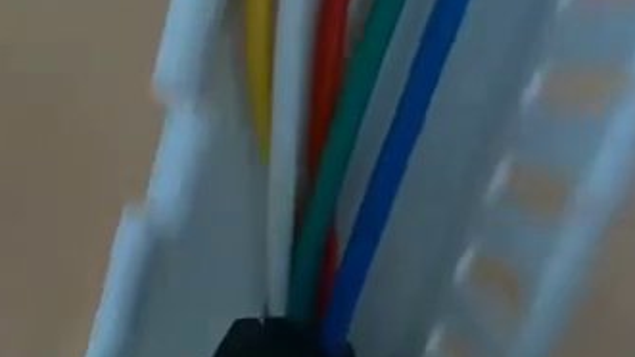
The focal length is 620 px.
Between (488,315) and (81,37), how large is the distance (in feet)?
0.300

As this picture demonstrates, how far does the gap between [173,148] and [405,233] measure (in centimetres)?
4.6

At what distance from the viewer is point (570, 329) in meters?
0.123

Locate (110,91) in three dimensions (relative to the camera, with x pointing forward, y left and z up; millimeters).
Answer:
(110, 38, 16)

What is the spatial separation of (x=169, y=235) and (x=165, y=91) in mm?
27

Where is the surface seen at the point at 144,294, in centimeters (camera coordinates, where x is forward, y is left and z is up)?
(11.7, 3.4, -2.3)

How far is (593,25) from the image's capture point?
0.115 meters

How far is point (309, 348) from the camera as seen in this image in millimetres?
92

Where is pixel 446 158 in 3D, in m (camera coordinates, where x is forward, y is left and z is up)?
(0.118, -0.022, 0.003)

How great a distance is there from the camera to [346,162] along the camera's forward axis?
112 mm

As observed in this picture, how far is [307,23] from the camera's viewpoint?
110 mm

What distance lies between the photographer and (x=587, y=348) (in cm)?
12.4

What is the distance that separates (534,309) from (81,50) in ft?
0.315

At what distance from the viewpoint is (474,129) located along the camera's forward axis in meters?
0.117

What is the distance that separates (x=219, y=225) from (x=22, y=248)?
39mm

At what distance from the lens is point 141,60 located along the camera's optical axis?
0.359ft

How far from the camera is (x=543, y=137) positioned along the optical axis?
0.386 feet
